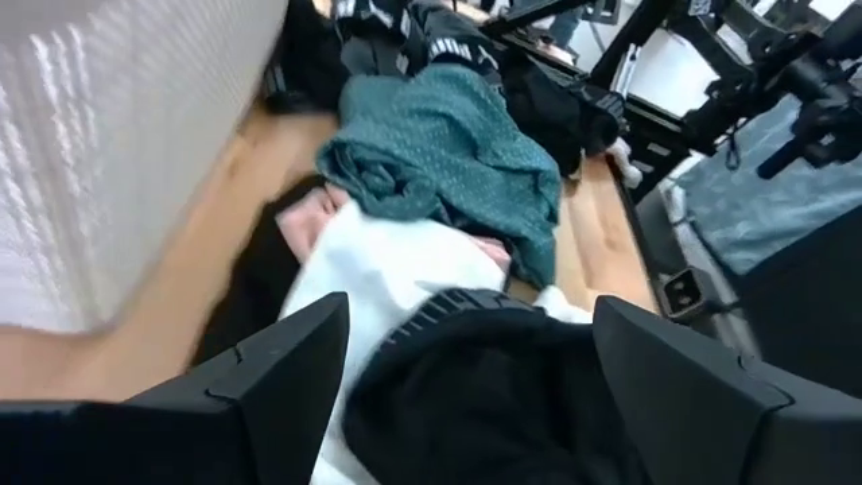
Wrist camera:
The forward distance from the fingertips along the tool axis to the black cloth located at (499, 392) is 14.3 cm.
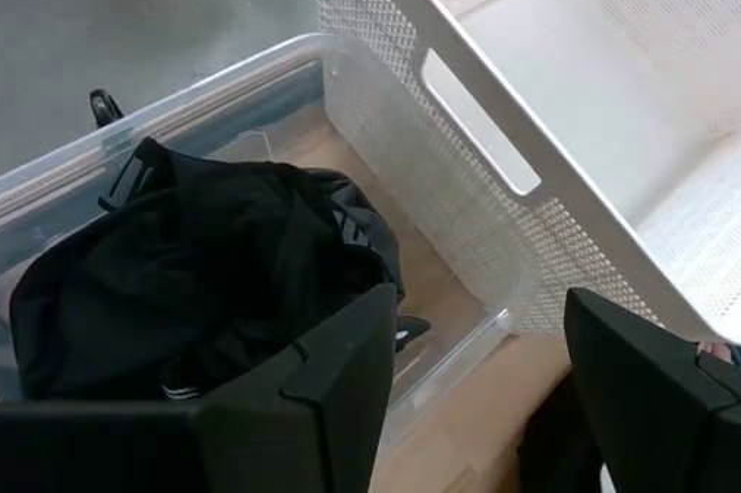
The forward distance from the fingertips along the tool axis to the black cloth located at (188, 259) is 8.2 cm.
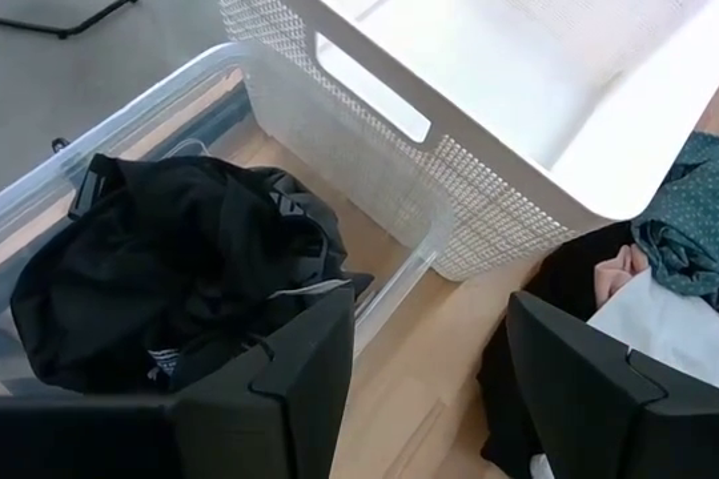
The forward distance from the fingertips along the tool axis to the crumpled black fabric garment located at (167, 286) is 9.3 cm.
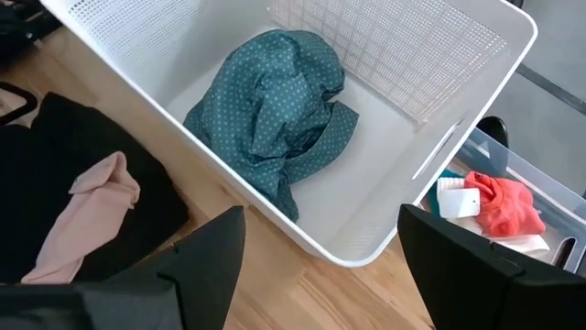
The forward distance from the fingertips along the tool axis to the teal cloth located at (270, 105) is 23.9 cm.
